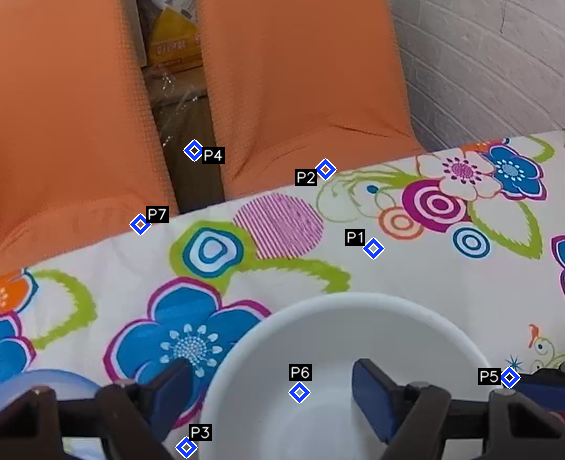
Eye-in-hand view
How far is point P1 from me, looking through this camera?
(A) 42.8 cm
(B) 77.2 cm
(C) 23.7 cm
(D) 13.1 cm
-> C
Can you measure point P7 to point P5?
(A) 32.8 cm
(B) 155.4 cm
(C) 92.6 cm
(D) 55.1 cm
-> D
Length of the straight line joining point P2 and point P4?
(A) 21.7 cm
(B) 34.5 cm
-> B
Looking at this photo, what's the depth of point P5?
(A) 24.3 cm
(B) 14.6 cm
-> B
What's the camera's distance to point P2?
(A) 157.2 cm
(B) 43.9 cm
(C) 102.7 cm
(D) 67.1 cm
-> D
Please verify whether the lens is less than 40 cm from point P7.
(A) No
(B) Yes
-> A
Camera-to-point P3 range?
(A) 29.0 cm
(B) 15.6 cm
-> B
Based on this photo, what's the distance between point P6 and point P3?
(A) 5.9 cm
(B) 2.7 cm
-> A
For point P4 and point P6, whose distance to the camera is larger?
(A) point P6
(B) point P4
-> B
